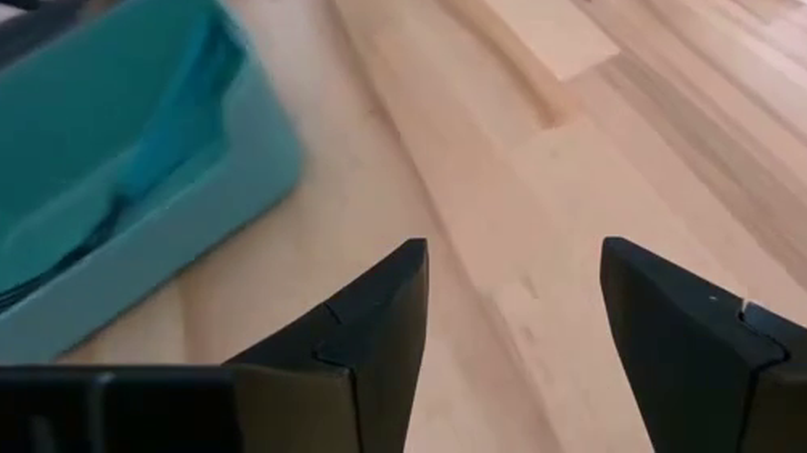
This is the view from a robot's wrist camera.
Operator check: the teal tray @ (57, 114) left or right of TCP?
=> Left
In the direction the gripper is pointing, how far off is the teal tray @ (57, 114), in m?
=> 0.202 m
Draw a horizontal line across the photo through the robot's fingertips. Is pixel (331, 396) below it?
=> Yes
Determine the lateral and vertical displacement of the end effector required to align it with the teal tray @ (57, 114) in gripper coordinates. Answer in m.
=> Left by 0.259 m and down by 0.023 m
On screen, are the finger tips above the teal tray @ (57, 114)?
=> No
